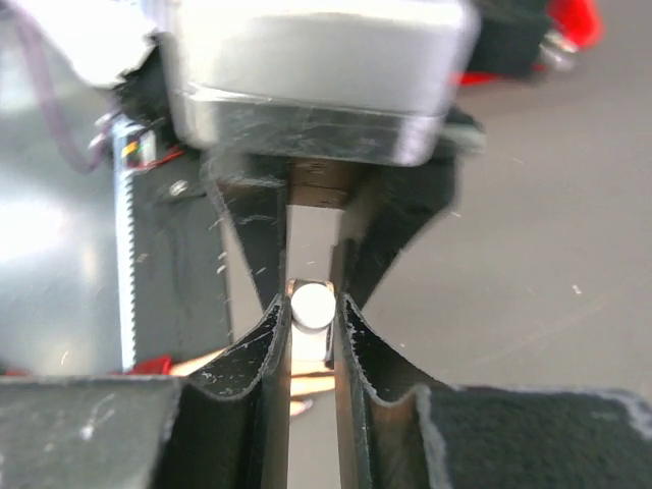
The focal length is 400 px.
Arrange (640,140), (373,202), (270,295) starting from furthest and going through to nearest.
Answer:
1. (640,140)
2. (270,295)
3. (373,202)

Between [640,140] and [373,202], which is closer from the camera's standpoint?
[373,202]

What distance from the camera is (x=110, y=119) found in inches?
20.81

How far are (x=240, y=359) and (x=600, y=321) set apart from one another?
489 millimetres

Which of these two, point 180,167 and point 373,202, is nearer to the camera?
point 373,202

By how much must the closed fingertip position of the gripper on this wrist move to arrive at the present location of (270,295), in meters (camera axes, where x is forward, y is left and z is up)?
(0.011, 0.019, 0.001)

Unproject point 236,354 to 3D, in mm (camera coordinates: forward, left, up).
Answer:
(90, 20, -24)

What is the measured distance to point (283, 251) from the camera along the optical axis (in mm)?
145

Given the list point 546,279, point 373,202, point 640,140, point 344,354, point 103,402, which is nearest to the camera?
point 103,402

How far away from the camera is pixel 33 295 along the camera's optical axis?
0.48 metres

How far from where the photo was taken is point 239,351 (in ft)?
0.30

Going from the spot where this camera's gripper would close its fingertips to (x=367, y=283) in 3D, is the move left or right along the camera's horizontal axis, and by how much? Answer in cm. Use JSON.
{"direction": "right", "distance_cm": 2.0}

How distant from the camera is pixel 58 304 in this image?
1.560 ft

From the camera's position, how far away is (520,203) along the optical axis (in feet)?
1.58

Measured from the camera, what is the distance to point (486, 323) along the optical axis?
45.1cm

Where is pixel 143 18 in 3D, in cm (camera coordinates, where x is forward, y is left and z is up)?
(36.2, 16.8, 21.0)

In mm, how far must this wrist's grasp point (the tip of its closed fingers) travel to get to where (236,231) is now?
39

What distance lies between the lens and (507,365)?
440 mm

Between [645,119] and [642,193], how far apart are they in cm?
10.0

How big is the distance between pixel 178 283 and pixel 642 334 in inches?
20.94

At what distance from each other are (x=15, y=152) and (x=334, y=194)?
56.0 centimetres

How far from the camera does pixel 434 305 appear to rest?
459 millimetres

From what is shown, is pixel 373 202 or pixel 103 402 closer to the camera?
pixel 103 402

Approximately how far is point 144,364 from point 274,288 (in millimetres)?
358

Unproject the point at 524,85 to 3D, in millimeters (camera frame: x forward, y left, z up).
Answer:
(515, -258, 212)

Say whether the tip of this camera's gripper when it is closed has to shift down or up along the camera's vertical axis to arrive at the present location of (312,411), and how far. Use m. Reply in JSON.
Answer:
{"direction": "down", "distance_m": 0.160}

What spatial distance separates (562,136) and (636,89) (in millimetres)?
119
